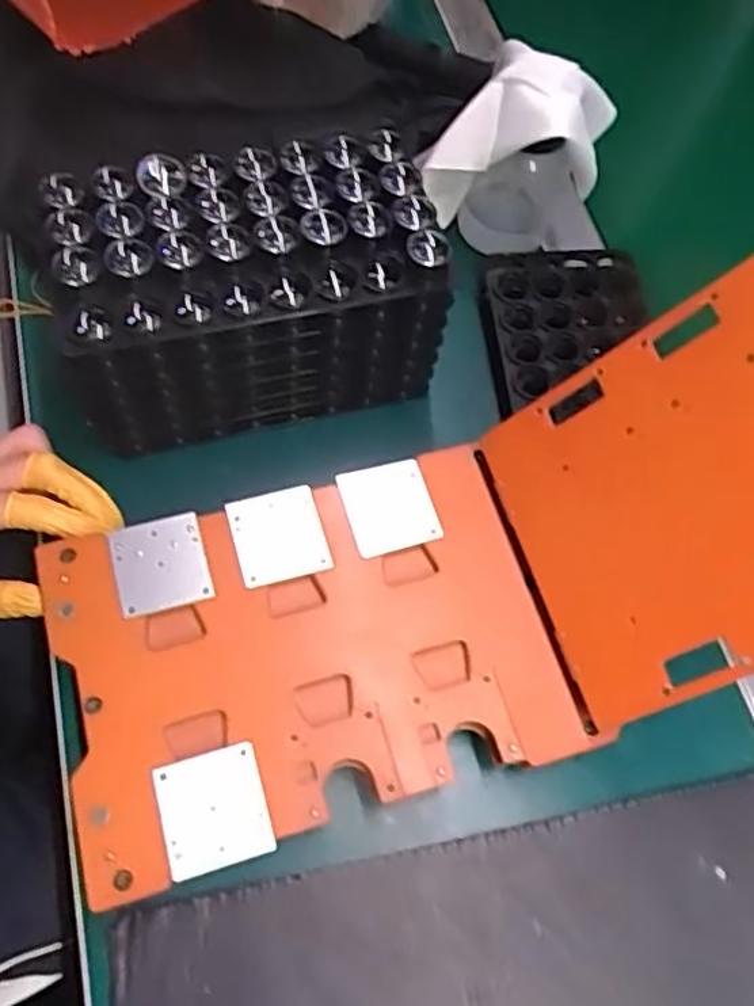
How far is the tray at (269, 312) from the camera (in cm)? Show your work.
Endpoints: (56, 323), (448, 245)
True span ≈ 21.9 cm
Apparent span = √((448 − 56)² + (323 − 245)²) = 400 px
Focal length ≈ 800 px
Distance from the camera = focal length × true span / apparent span = 800 × 21.9 / 400 = 43.8 cm
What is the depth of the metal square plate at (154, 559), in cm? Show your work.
Endpoints: (114, 577), (206, 556)
True span ≈ 4.7 cm
Apparent span = √((206 − 114)² + (577 − 556)²) = 94 px
Distance from the camera = focal length × true span / apparent span = 800 × 4.7 / 94 = 40.0 cm
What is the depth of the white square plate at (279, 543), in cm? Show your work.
Endpoints: (234, 548), (322, 526)
True span ≈ 4.6 cm
Apparent span = √((322 − 234)² + (548 − 526)²) = 91 px
Distance from the camera = focal length × true span / apparent span = 800 × 4.6 / 91 = 40.4 cm
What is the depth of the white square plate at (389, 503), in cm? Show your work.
Endpoints: (375, 466), (403, 551)
True span ≈ 4.7 cm
Apparent span = √((403 − 375)² + (551 − 466)²) = 89 px
Distance from the camera = focal length × true span / apparent span = 800 × 4.7 / 89 = 42.2 cm
